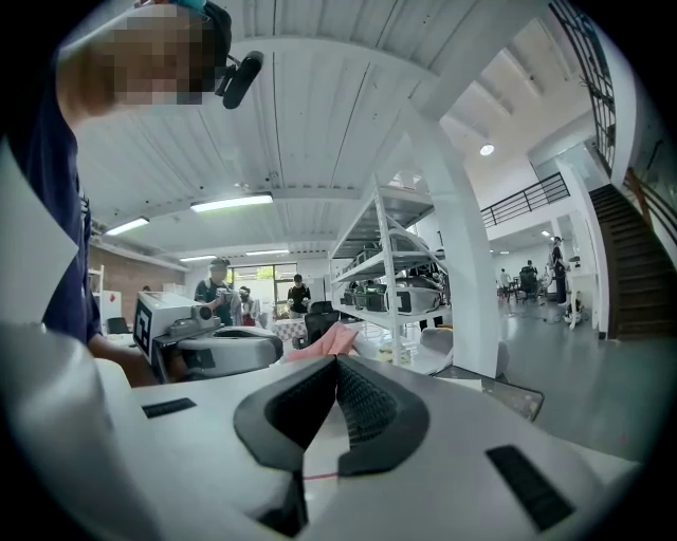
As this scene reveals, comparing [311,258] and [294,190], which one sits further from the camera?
[311,258]

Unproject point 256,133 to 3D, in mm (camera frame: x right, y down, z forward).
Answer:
(-853, -1443, 1236)

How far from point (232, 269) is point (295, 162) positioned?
12.260 ft

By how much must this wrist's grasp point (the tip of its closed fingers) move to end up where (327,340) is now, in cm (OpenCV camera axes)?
(-12.6, 72.1, 163.7)

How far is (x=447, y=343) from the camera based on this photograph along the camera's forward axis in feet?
3.63

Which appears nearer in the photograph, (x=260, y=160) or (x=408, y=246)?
(x=408, y=246)

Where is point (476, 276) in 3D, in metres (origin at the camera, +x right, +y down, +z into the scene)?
(0.786, 0.019, 0.753)

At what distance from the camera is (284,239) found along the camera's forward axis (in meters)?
3.83

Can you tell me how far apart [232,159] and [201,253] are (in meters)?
3.24

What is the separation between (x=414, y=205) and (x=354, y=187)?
153.5 centimetres

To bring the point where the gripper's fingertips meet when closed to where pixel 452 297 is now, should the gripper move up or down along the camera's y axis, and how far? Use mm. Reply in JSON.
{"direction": "down", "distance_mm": 110}

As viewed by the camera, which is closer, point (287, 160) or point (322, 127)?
point (322, 127)

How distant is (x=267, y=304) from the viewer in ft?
14.02

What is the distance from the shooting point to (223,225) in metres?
2.85

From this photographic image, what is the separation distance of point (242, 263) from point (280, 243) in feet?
4.78

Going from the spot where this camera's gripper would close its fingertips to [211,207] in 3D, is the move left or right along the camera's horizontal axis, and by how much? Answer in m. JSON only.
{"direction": "left", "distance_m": 1.716}

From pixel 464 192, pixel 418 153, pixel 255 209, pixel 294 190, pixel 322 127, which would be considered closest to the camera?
pixel 464 192

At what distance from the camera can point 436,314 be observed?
3.149ft

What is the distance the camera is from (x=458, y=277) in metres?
0.87

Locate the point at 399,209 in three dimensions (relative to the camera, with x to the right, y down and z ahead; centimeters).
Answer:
(50.1, -52.8, 123.8)

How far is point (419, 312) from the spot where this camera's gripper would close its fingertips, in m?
1.03

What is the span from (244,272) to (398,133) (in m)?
4.64

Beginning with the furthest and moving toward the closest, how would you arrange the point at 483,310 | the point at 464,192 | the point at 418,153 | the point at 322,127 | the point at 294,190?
the point at 294,190 > the point at 322,127 > the point at 418,153 > the point at 464,192 > the point at 483,310

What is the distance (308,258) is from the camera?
15.432 feet

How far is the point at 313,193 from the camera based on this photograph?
2.32 meters

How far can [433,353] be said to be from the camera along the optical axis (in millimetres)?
1178

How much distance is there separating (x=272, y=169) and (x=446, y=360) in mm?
2724
